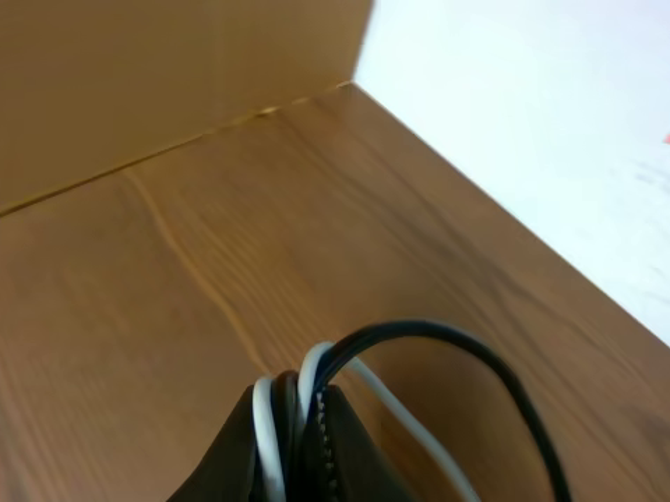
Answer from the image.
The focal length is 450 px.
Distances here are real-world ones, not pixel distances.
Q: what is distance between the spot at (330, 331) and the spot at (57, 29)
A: That's roughly 338 millimetres.
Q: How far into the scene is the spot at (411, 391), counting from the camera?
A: It's about 403 millimetres away.
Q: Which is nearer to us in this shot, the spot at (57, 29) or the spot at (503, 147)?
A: Going with the spot at (57, 29).
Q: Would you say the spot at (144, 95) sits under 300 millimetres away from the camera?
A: no
